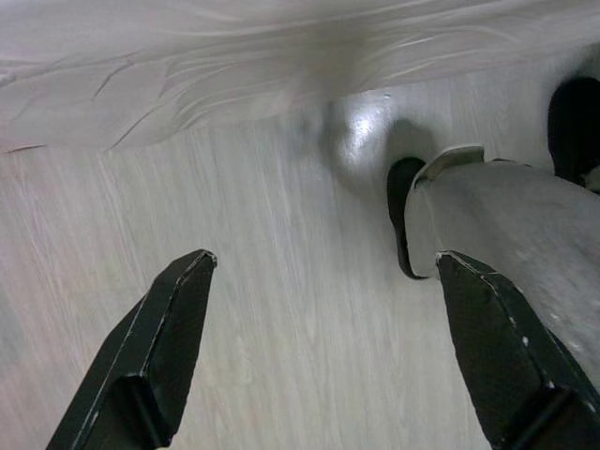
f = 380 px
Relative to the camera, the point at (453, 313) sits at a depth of 10.3 centimeters.
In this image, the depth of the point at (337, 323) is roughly 65.7 centimeters.
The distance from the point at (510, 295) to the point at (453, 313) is 2.3 centimeters.
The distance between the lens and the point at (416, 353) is 65.1 centimeters.
